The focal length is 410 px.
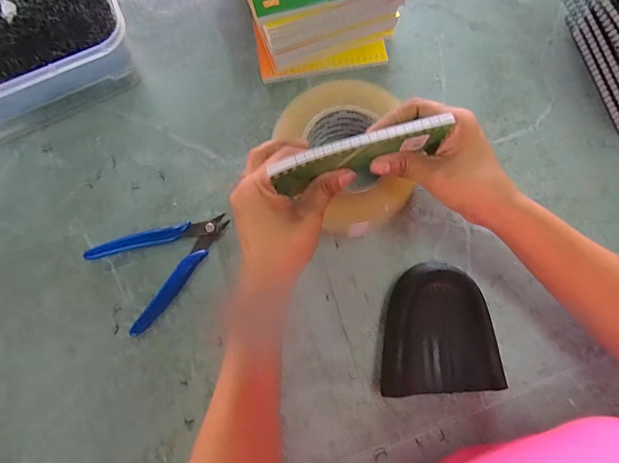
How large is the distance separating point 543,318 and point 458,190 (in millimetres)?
165

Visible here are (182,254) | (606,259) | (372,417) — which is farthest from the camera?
(182,254)

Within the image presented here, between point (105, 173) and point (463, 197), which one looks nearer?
point (463, 197)

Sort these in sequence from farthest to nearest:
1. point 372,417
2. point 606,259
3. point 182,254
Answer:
point 182,254
point 372,417
point 606,259

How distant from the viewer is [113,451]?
352 millimetres

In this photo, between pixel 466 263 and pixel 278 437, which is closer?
pixel 278 437

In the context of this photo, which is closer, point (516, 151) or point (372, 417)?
point (372, 417)

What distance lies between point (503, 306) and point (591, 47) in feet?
0.95

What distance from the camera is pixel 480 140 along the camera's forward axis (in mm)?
277

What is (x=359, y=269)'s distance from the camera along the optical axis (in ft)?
1.23

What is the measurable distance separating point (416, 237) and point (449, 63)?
0.19 meters

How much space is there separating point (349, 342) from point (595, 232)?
256mm

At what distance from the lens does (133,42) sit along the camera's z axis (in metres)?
0.45

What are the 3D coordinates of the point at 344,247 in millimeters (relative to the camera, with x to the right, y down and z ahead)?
(35, 15, 378)

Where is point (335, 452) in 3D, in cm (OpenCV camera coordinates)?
(2.4, 18.3, 34.1)

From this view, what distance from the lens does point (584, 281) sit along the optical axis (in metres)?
0.28

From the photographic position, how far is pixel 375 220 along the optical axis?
0.38 m

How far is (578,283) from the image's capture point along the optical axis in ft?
0.94

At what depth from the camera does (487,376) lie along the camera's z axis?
319 millimetres

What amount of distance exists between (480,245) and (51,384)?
15.42 inches

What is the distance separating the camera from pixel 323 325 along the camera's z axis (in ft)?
1.19

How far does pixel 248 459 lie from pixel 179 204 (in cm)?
22.8

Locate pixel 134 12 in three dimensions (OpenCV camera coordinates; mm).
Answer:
(-186, -238, 461)
